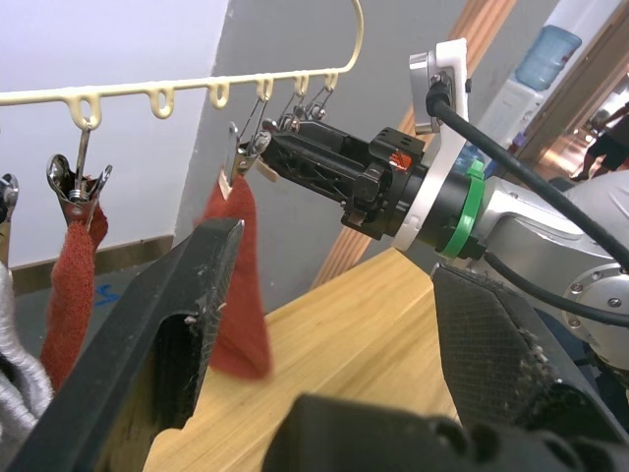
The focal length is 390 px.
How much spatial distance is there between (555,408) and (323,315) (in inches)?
16.54

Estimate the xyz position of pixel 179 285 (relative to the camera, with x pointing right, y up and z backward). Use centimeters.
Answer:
(-2.3, -0.9, -6.7)

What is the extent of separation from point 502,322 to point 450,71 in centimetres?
15.7

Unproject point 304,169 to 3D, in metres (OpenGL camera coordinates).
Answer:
(-0.006, 0.037, -0.217)

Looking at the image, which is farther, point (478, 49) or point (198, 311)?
point (478, 49)

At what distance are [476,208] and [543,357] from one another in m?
0.168

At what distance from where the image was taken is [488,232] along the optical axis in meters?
0.225

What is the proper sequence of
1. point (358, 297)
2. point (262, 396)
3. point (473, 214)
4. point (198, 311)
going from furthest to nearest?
point (358, 297)
point (262, 396)
point (473, 214)
point (198, 311)

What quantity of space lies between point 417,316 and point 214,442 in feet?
0.963

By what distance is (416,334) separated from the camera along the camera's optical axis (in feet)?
1.568

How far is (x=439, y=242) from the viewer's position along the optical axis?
229 mm

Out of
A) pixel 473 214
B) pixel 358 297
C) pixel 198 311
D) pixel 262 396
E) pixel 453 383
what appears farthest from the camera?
pixel 358 297

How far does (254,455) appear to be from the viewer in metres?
0.321

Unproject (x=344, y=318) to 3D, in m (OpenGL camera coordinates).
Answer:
(0.037, -0.101, -0.474)

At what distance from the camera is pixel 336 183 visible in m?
0.216

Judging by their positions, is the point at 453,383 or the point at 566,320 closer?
the point at 453,383

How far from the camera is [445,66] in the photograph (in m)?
0.189

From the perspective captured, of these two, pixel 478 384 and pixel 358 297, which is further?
pixel 358 297

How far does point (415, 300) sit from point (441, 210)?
0.335m

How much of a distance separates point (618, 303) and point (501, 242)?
64 mm

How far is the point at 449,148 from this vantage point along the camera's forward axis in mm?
210

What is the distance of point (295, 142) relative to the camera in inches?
8.49

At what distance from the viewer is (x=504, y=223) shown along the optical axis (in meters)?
0.220
